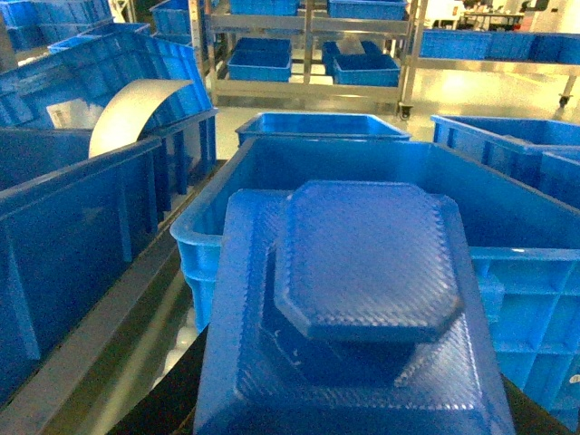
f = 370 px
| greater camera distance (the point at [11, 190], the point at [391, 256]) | point at [11, 190] |
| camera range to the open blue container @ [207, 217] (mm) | 285 |
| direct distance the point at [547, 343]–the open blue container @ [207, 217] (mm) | 261 |
